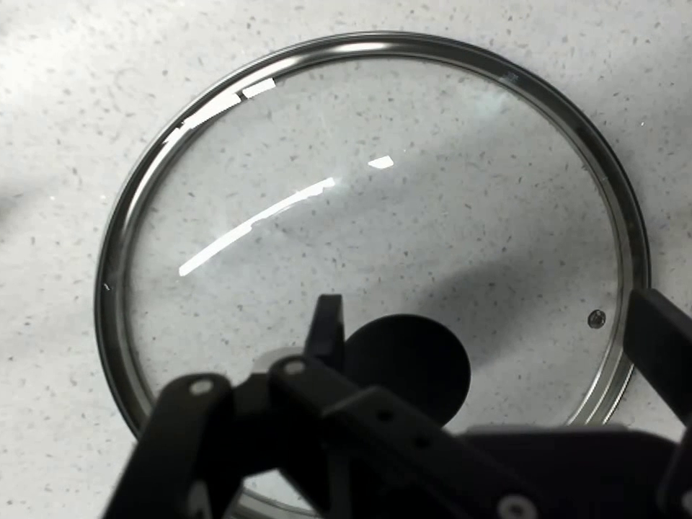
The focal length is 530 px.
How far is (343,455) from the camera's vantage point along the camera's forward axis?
3.71 inches

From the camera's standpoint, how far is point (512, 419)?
0.300 metres

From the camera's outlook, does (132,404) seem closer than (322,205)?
No

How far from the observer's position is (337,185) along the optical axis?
0.257m

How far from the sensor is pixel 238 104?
0.804 ft

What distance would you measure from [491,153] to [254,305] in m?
0.142

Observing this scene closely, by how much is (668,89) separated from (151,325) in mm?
284

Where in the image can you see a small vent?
(597, 318)

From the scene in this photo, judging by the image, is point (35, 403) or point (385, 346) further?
point (35, 403)

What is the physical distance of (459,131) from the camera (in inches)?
9.89

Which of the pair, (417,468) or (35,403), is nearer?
(417,468)

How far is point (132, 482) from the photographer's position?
0.084 meters

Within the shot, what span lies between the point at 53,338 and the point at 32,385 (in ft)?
0.096

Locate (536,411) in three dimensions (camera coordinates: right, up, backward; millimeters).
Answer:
(111, -89, -299)

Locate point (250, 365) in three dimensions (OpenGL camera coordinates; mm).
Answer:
(-50, -56, -284)

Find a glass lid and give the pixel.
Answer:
(381, 238)

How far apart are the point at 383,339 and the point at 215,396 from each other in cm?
11.3

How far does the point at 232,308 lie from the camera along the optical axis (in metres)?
0.274

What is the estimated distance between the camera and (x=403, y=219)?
0.863ft
